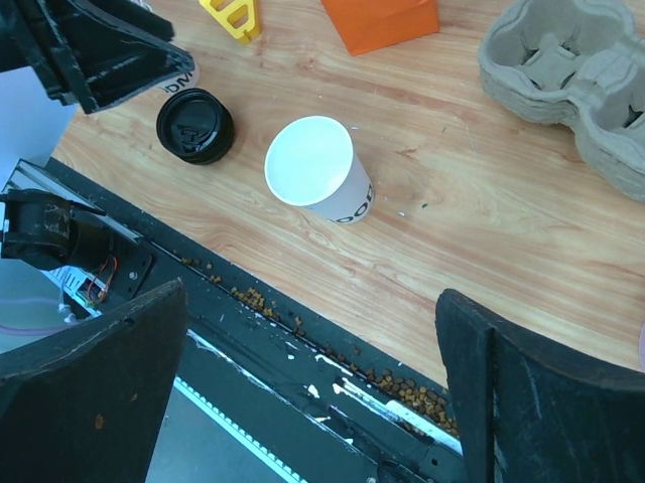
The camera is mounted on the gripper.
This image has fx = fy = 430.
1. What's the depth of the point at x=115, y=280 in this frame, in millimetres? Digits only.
602
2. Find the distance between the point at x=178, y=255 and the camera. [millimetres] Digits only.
599
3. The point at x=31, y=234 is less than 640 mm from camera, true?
Yes.
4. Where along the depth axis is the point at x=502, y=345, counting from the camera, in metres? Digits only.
0.090
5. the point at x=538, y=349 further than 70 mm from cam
Yes.
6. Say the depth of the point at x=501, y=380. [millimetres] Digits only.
90
